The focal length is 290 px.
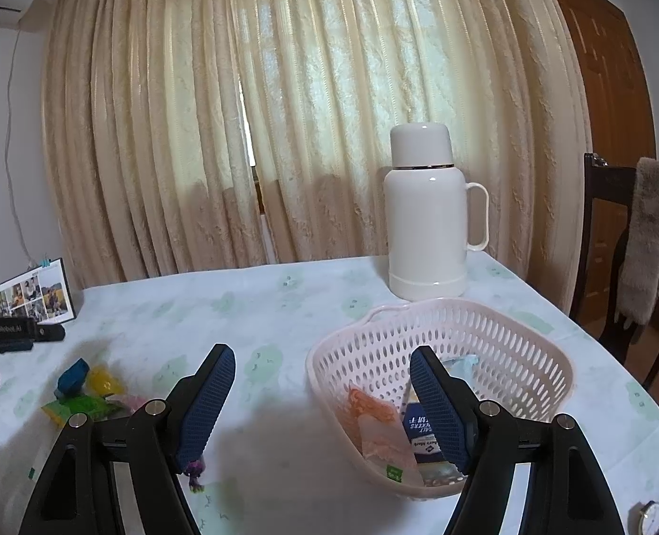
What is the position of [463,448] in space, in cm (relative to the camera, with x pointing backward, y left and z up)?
(-6.2, -3.7, -4.9)

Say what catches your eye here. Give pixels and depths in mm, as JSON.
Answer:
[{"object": "orange packet", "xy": [374, 419], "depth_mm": 170}, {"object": "pink basket", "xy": [485, 329], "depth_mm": 227}, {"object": "blue packet", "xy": [423, 435], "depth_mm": 172}]

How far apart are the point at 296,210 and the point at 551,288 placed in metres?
1.052

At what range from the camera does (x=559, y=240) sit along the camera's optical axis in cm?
87.3

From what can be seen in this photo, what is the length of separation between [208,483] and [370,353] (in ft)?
0.575

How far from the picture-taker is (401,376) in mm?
251

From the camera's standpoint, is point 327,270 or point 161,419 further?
point 327,270

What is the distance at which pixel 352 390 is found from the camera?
211 mm

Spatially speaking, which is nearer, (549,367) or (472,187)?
(549,367)

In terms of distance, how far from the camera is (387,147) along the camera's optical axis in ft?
2.995

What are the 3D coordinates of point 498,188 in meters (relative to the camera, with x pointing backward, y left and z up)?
(-0.882, -0.599, 0.279)

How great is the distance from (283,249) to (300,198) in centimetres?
22.9

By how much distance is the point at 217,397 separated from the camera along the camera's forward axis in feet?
0.293

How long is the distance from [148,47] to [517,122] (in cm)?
134.0

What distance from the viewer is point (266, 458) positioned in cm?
19.1

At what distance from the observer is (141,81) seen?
28.69 inches

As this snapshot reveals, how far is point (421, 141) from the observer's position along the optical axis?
34.1 cm

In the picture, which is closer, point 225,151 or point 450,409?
point 450,409
